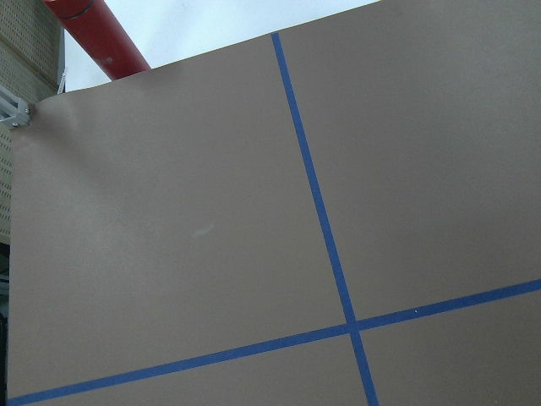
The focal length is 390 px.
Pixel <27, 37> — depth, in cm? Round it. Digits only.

155

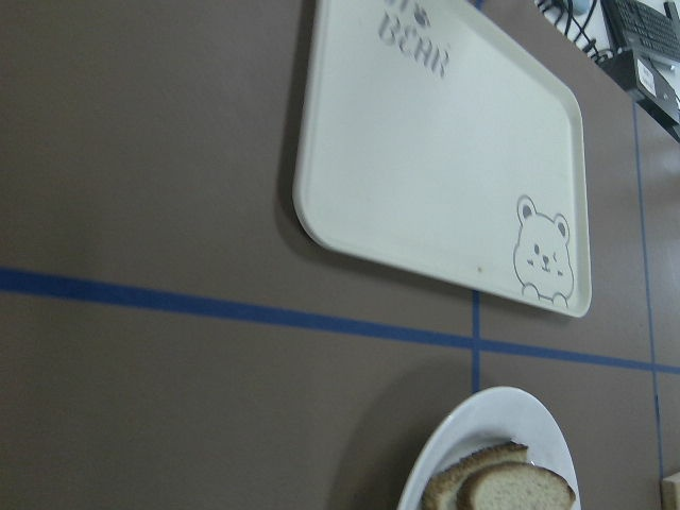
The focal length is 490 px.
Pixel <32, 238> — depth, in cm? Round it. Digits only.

21

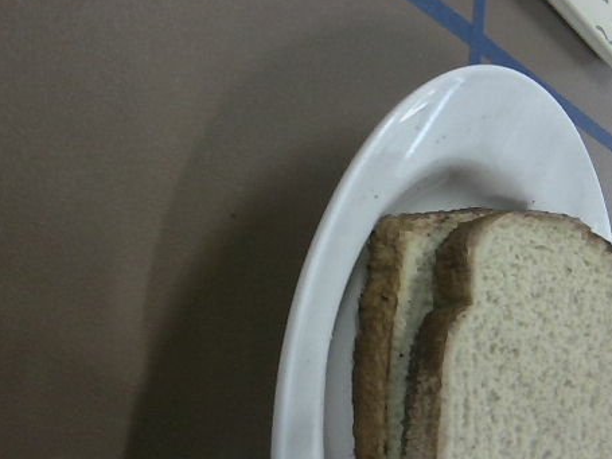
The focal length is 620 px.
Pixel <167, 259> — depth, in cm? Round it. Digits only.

16

